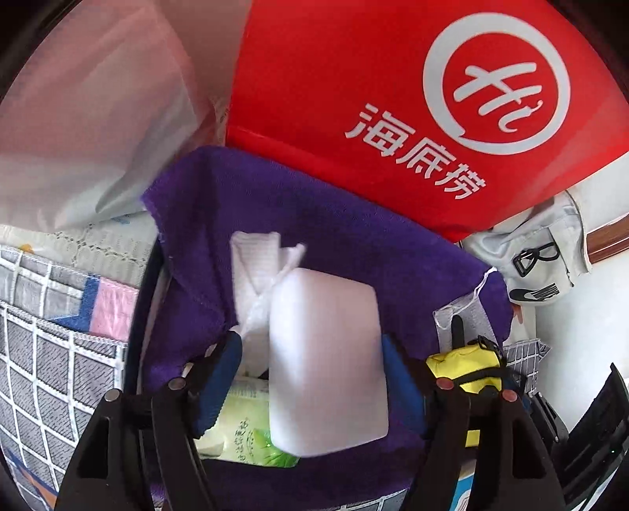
| the surface at x=258, y=162 depth | 13.5 centimetres. |
| the surface at x=126, y=337 depth | 11.4 centimetres. |
| the surface at x=229, y=307 depth | 14.0 centimetres. |
